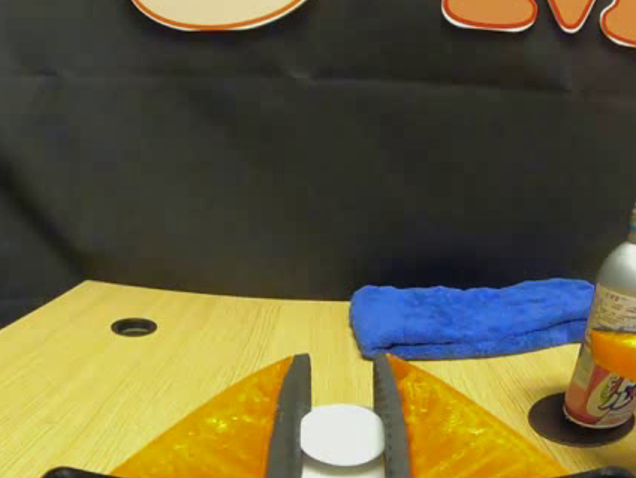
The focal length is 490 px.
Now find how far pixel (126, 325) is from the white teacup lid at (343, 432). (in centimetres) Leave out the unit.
51.1
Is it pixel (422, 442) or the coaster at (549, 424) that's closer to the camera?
pixel (422, 442)
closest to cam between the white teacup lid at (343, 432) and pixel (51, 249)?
white teacup lid at (343, 432)
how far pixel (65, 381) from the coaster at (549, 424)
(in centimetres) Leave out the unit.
44.0
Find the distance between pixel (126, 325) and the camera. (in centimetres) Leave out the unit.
55.5
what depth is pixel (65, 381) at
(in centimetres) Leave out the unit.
40.4
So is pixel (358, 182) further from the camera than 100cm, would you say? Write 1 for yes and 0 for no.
0
